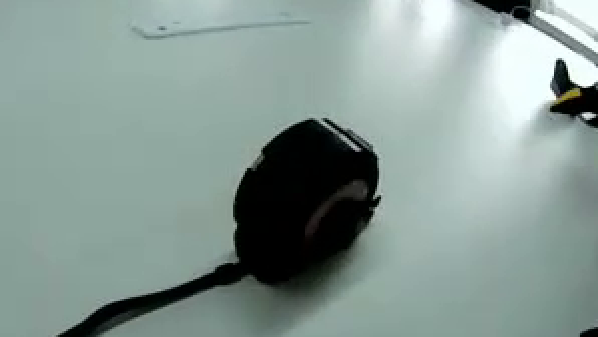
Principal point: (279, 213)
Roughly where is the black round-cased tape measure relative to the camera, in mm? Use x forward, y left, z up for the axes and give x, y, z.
(210, -22, 6)
